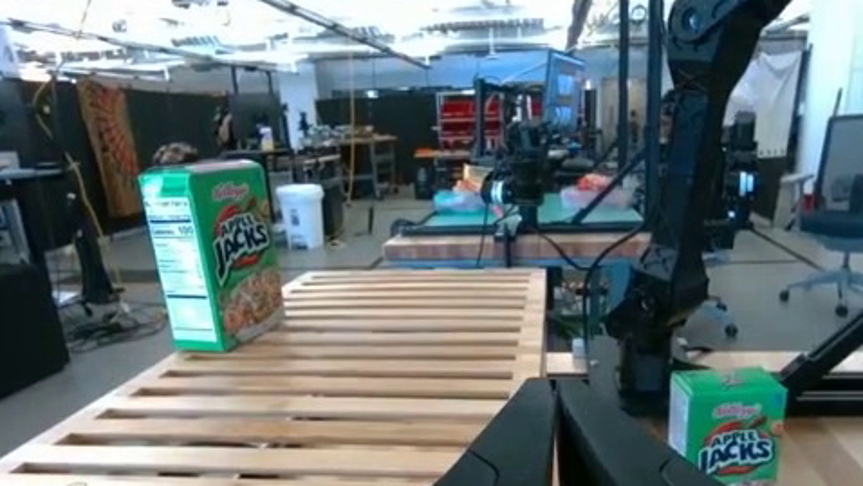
Estimate how far from the lens the green cereal box at (206,201) is. No need to be exact.
About 37 cm
Let me know the length of the green cereal box at (206,201). No need to be exact.
About 12 cm
Width across the green cereal box at (206,201), please. No need to be exact.
About 8 cm
